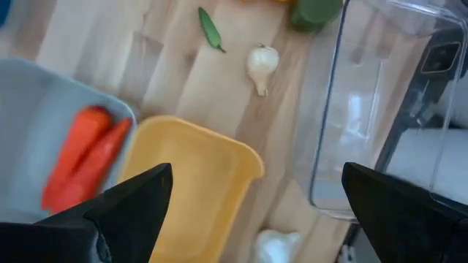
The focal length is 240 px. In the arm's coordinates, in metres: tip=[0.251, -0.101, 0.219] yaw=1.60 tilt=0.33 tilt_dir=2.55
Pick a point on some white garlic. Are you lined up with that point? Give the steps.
White garlic: pixel (264, 58)
Spot straight below the gripper: (217, 140)
Error right in the image ≈ 0.063 m
Error up in the image ≈ 0.099 m
Image right, in the arm's axes = (cos(yaw), sin(yaw)) = (cos(1.60), sin(1.60)) = (-0.029, 1.000)
Image up, in the arm's axes = (-sin(yaw), cos(yaw)) = (-1.000, -0.029)
Move = error right * image right + error up * image up = 0.063 * (-0.029, 1.000) + 0.099 * (-1.000, -0.029) = (-0.101, 0.060) m
New position = tip + move = (0.251, -0.101) + (-0.101, 0.060) = (0.150, -0.041) m
Distance to move = sqrt((-0.101)^2 + 0.060^2) = 0.117 m
Lined up (within 0.02 m)? 0.117 >= 0.02, so no
